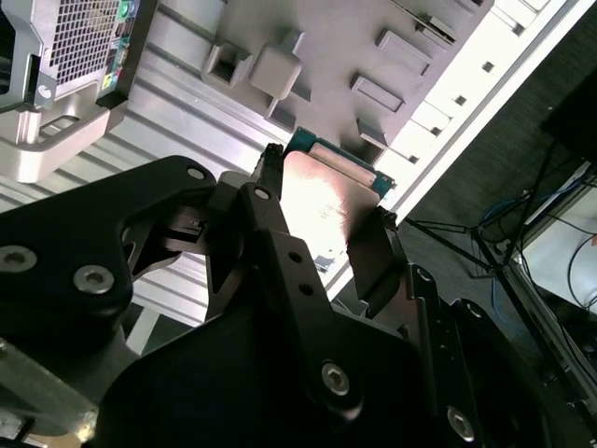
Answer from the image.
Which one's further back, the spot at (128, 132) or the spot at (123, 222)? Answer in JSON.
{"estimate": "spot at (128, 132)"}
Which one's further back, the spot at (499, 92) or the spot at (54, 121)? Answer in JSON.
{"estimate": "spot at (499, 92)"}
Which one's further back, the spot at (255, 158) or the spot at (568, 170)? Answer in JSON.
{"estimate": "spot at (568, 170)"}
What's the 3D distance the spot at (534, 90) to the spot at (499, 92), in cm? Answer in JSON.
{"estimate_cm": 97.9}
